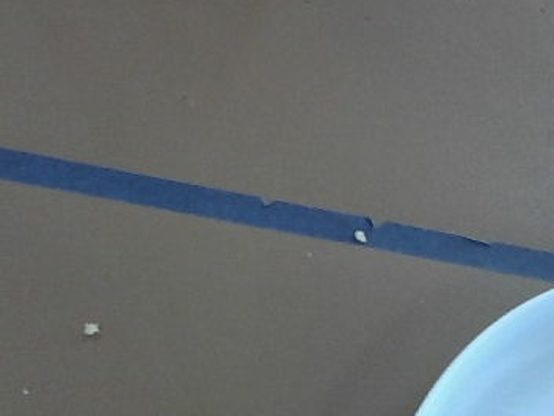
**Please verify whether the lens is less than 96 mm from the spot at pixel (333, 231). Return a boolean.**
False

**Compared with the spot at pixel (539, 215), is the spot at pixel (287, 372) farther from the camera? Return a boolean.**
False

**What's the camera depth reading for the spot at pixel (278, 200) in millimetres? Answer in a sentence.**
The spot at pixel (278, 200) sits about 214 mm away.

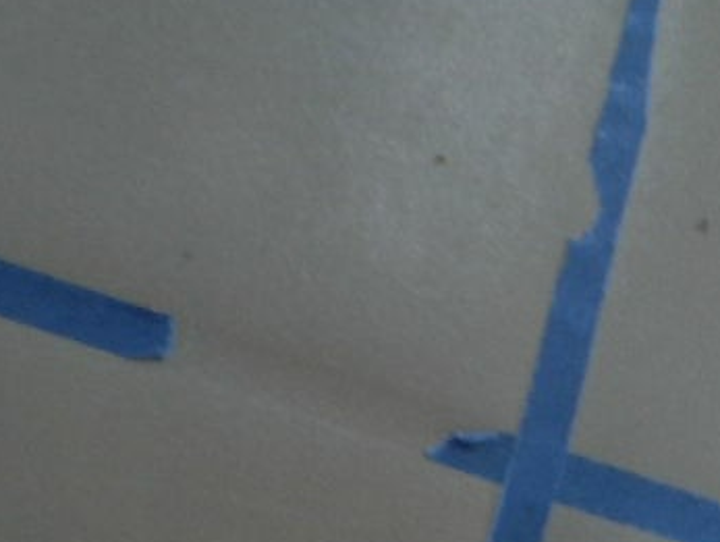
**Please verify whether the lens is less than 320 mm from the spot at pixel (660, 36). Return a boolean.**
True

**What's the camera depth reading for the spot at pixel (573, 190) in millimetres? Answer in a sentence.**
The spot at pixel (573, 190) sits about 198 mm away.

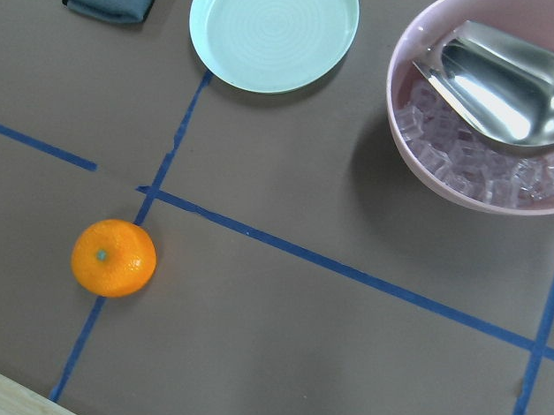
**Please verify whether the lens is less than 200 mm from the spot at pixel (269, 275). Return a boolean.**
False

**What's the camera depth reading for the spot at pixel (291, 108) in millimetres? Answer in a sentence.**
The spot at pixel (291, 108) sits about 447 mm away.

